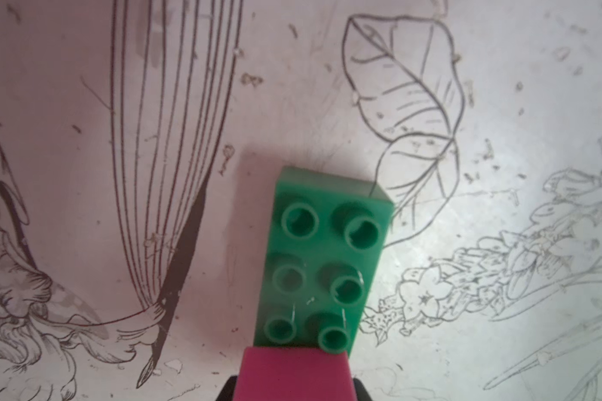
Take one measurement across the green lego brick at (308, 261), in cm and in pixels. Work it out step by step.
Real size: about 3.1 cm
Edges: (266, 255), (375, 271)
Size in pixels = sqrt((375 - 266)^2 + (271 - 255)^2) = 110 px
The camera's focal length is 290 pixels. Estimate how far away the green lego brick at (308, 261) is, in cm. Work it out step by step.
Distance from the camera = focal length * real size / size in pixels = 290 * 3.1 / 110 = 8.2 cm
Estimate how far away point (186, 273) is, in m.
0.108
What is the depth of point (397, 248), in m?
0.100
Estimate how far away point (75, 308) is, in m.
0.117
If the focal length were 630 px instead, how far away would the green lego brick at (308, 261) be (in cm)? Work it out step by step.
Distance from the camera = focal length * real size / size in pixels = 630 * 3.1 / 110 = 17.8 cm
